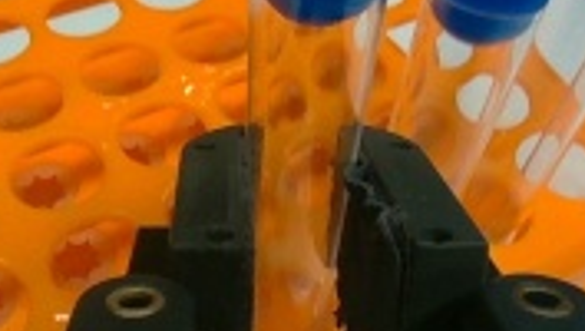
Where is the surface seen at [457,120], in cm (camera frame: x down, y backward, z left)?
(-0.5, -8.7, -1.9)

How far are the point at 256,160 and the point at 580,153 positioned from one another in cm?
8.3

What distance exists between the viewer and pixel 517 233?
0.441 feet

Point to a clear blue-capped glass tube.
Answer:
[322,51]

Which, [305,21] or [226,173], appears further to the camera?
[226,173]

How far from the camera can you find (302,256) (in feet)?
0.280

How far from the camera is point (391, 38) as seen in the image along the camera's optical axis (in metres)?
0.174

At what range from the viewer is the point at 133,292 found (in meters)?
0.072

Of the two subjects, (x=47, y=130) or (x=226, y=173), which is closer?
(x=226, y=173)

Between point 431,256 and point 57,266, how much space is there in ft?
0.244

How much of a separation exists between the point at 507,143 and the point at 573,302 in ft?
0.167

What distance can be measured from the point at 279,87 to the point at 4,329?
7.3cm

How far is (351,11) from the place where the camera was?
6.4 cm

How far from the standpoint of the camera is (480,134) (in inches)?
3.65

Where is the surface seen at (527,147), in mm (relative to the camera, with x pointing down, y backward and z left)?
(-3, -123, -38)

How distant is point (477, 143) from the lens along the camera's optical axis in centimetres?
9.2

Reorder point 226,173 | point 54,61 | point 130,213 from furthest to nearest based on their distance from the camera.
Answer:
point 54,61
point 130,213
point 226,173

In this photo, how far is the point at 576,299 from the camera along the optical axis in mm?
76
